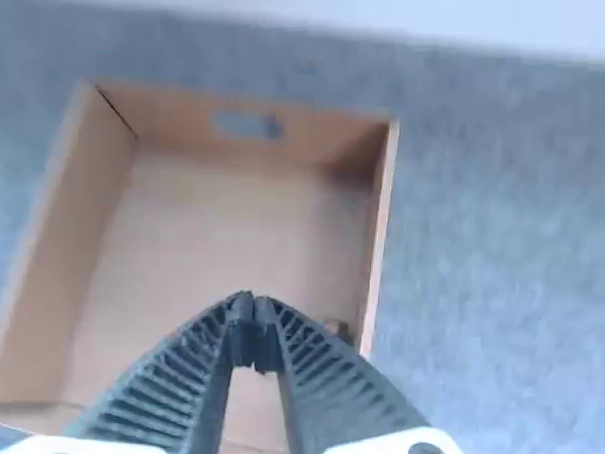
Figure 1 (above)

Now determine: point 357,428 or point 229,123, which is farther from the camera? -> point 229,123
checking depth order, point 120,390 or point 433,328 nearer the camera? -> point 120,390
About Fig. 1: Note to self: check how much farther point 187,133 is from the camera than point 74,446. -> about 27.5 centimetres
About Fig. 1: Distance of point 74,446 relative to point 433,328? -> about 27.2 centimetres
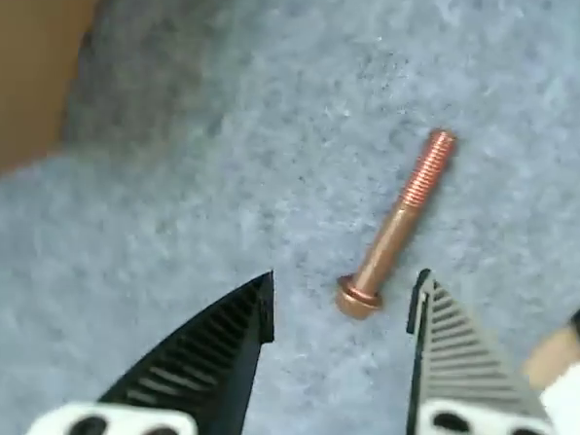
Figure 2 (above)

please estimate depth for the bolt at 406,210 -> about 15.8 centimetres
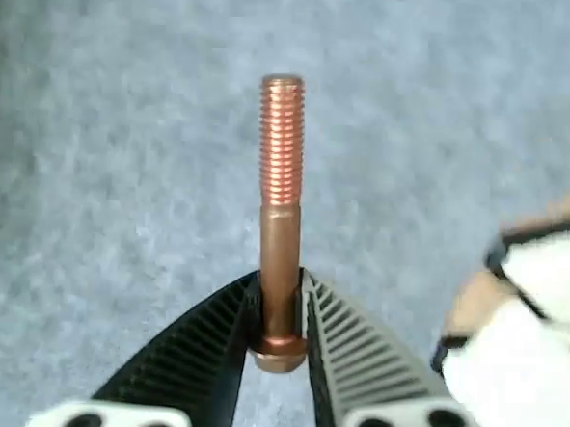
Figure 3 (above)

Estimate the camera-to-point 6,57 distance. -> about 11.1 centimetres
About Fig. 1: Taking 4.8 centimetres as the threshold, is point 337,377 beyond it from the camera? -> yep
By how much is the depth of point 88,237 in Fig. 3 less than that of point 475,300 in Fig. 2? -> 3.8 centimetres
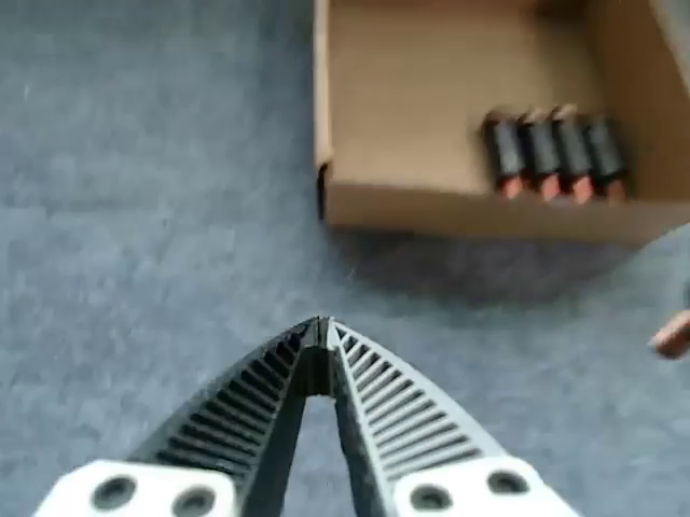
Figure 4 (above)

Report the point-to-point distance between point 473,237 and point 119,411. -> about 17.8 centimetres
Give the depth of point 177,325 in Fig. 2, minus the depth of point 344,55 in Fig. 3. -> 5.9 centimetres
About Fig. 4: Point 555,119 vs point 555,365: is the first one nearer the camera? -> nope
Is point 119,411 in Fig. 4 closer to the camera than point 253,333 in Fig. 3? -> nope
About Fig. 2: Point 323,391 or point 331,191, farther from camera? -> point 323,391
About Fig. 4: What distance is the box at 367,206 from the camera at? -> about 22.3 centimetres
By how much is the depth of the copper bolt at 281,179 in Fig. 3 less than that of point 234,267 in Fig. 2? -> 6.6 centimetres
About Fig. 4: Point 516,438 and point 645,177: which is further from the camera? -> point 645,177
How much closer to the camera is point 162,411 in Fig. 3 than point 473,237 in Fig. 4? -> 16.8 centimetres
